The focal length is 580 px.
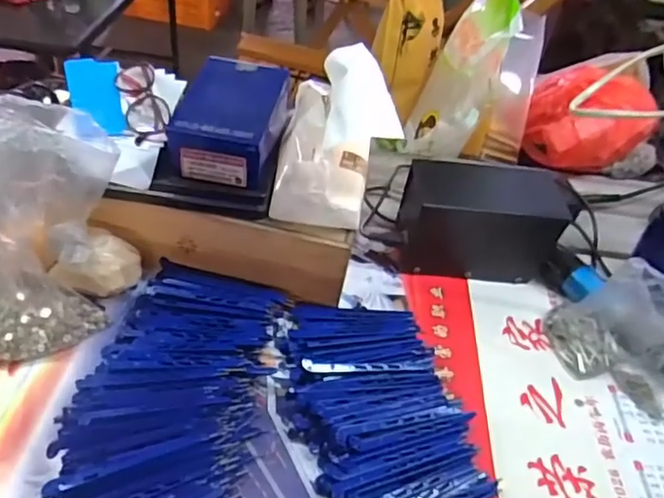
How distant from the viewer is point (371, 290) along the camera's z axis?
2.159ft

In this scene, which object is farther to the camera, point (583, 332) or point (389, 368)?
point (583, 332)

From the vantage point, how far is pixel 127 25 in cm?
241.9

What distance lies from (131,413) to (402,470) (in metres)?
0.230

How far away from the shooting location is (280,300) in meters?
0.601

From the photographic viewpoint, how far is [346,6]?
1.762m

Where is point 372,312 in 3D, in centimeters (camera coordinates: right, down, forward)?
(4.1, 6.9, 62.6)

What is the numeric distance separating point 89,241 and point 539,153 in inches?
25.54

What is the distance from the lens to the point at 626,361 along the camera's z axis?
2.020 feet

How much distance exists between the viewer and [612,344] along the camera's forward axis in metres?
0.620

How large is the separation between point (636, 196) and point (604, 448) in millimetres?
399

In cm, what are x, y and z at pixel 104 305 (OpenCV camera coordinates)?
(-23.7, 5.9, 57.9)

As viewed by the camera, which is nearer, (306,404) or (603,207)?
(306,404)

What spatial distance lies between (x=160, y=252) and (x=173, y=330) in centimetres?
11.2

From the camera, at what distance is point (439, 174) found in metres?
0.670

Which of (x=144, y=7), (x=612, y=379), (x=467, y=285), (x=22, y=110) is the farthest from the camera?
(x=144, y=7)

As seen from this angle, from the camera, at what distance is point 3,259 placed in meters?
0.504

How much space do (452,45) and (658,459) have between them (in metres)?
0.592

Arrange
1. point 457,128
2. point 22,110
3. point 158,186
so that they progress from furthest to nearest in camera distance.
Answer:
1. point 457,128
2. point 158,186
3. point 22,110

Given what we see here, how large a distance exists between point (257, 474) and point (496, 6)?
2.187ft

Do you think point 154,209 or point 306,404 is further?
point 154,209

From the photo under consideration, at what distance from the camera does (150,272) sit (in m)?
0.628

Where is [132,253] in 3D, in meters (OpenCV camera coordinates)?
(-0.209, 0.005, 0.586)
